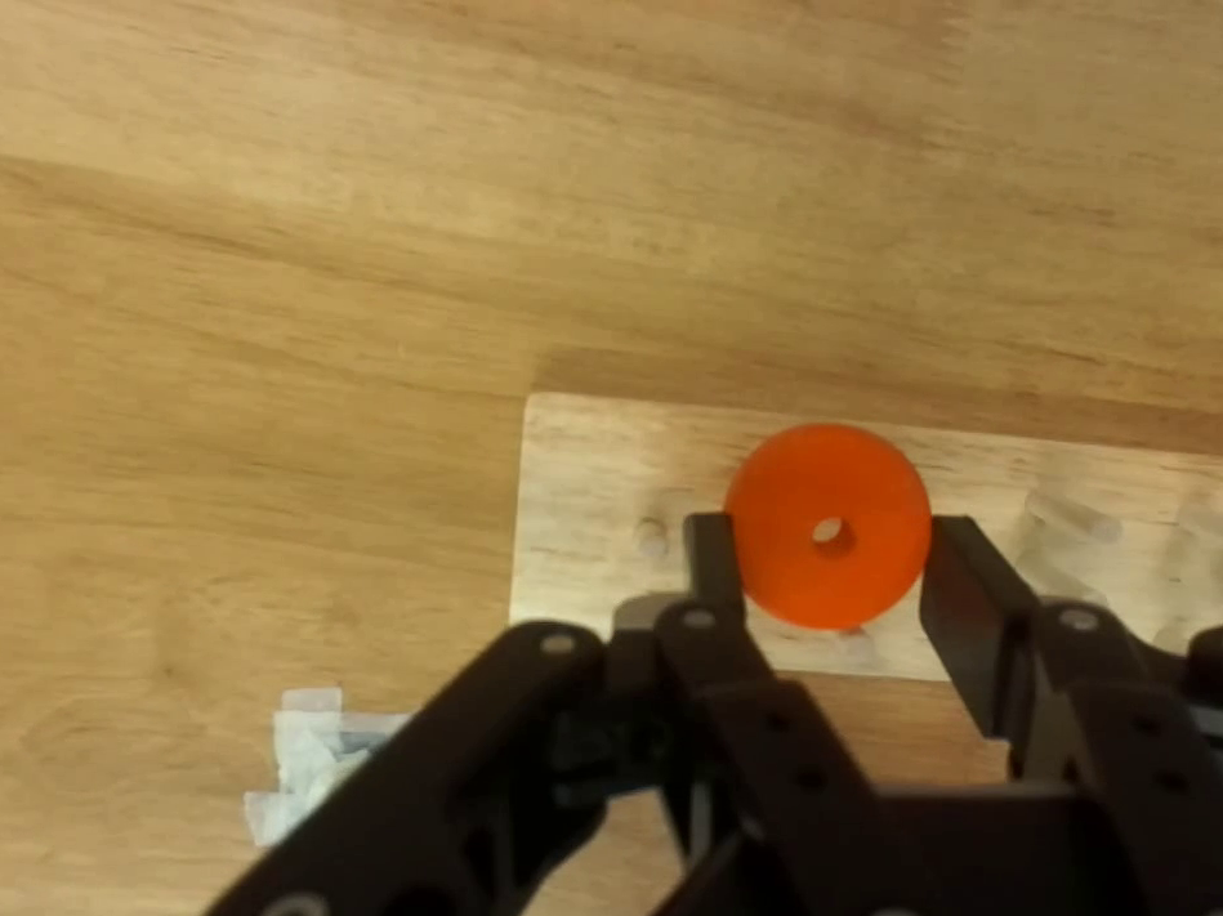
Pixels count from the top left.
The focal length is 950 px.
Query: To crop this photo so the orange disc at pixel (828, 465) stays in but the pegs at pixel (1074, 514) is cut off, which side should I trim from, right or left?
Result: right
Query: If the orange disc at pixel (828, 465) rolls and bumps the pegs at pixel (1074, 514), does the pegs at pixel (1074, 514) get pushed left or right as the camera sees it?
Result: right
